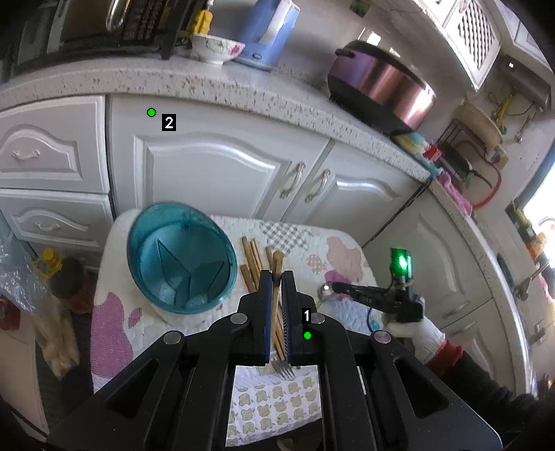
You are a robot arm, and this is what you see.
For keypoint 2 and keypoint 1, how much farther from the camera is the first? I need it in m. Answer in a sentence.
That's about 0.20 m.
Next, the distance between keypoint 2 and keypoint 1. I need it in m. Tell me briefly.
approx 0.38 m
